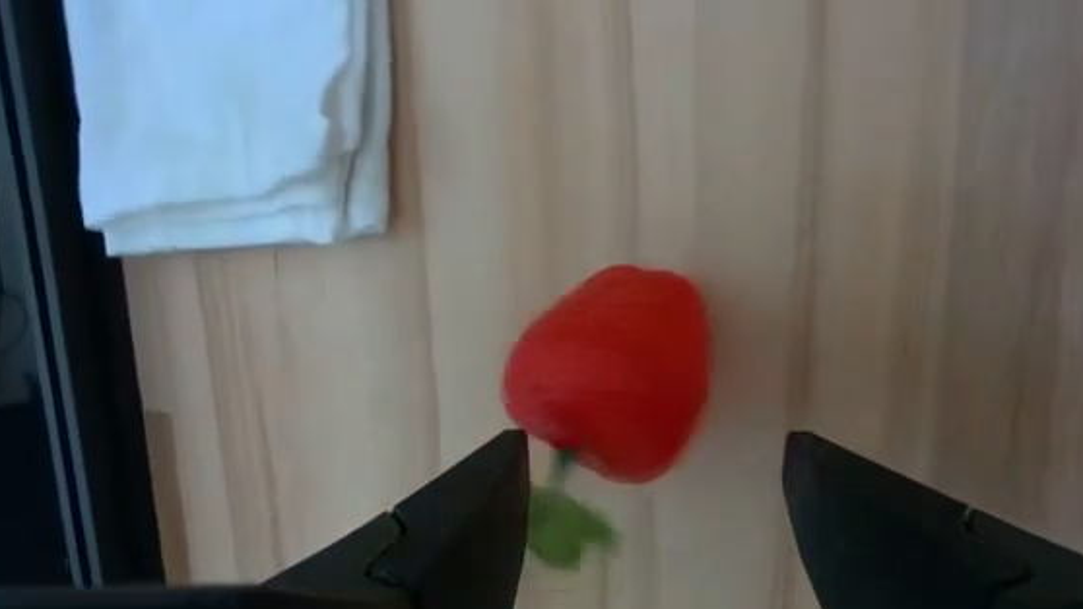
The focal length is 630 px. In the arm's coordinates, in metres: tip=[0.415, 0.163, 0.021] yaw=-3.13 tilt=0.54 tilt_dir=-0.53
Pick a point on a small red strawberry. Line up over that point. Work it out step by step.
Small red strawberry: at (610, 373)
Going straight down, the gripper lands at: (678, 452)
Error right in the picture ≈ -0.010 m
Error up in the picture ≈ 0.015 m
Picture right, in the arm's axes = (cos(yaw), sin(yaw)) = (cos(-3.13), sin(-3.13)) = (-1.000, -0.012)
Picture up, in the arm's axes = (-sin(yaw), cos(yaw)) = (0.012, -1.000)
Move = error right × picture right + error up × picture up = -0.010 × (-1.000, -0.012) + 0.015 × (0.012, -1.000) = (0.010, -0.015) m
New position = tip + move = (0.415, 0.163) + (0.010, -0.015) = (0.425, 0.148) m
Length of the move = √(0.010² + (-0.015)²) = 0.018 m
Lined up to begin with (within 0.02 m)? 0.018 < 0.02, so yes
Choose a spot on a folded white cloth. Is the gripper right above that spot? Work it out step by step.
Folded white cloth: at (229, 117)
Going straight down, the gripper lands at: (678, 452)
Error right in the picture ≈ -0.132 m
Error up in the picture ≈ 0.081 m
Picture right, in the arm's axes = (cos(yaw), sin(yaw)) = (cos(-3.13), sin(-3.13)) = (-1.000, -0.012)
Picture up, in the arm's axes = (-sin(yaw), cos(yaw)) = (0.012, -1.000)
Move = error right × picture right + error up × picture up = -0.132 × (-1.000, -0.012) + 0.081 × (0.012, -1.000) = (0.133, -0.079) m
New position = tip + move = (0.415, 0.163) + (0.133, -0.079) = (0.548, 0.084) m
Length of the move = √(0.133² + (-0.079)²) = 0.155 m
Lined up (within 0.02 m)? 0.155 ≥ 0.02, so no
